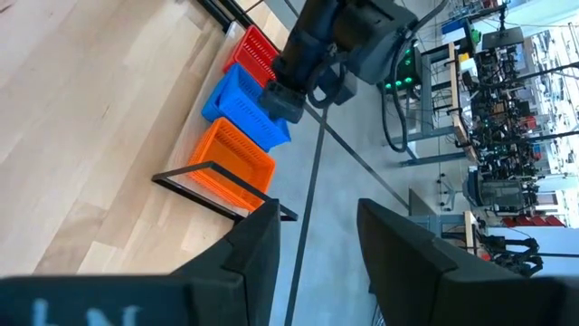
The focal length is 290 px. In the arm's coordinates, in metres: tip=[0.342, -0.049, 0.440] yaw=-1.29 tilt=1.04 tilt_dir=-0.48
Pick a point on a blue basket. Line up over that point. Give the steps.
Blue basket: pixel (232, 102)
Where the gripper would land: (39, 242)
Offset right in the image ≈ 0.196 m
Offset up in the image ≈ 0.241 m
Image right, in the arm's axes = (cos(yaw), sin(yaw)) = (cos(-1.29), sin(-1.29)) = (0.277, -0.961)
Image up, in the arm's axes = (-sin(yaw), cos(yaw)) = (0.961, 0.277)
Move = offset right · image right + offset up · image up = 0.196 · (0.277, -0.961) + 0.241 · (0.961, 0.277) = (0.286, -0.122) m
Target = tip + move = (0.342, -0.049) + (0.286, -0.122) = (0.628, -0.171) m
Distance to move = √(0.286² + (-0.122)²) = 0.311 m
Lined up to begin with (within 0.02 m)? 0.311 ≥ 0.02, so no
